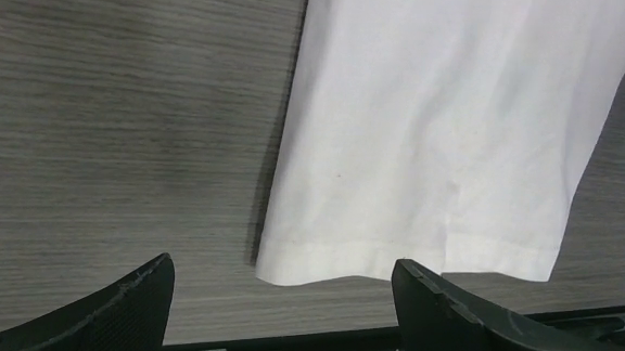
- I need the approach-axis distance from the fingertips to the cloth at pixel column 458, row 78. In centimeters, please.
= 13.5
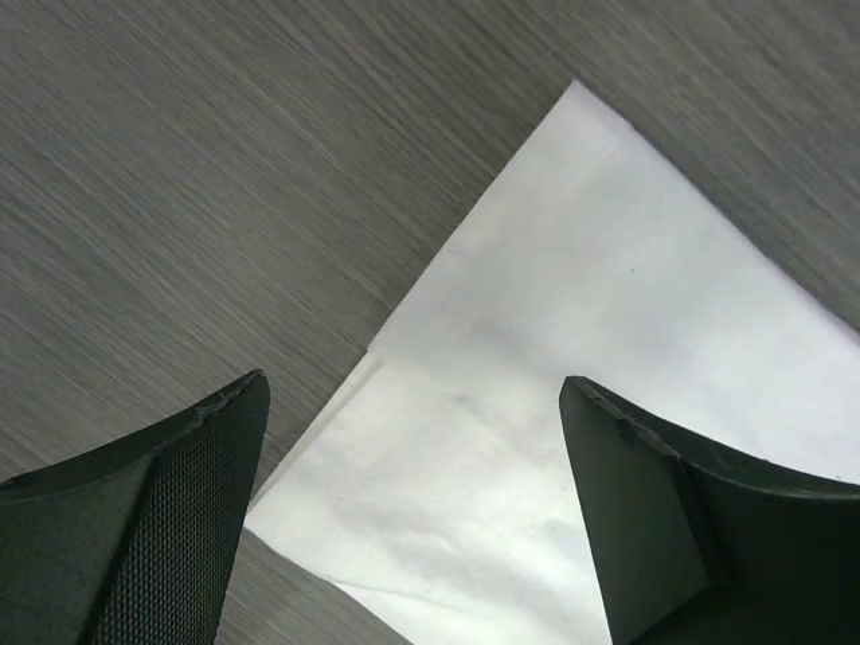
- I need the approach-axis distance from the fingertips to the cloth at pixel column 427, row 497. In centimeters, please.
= 0.9
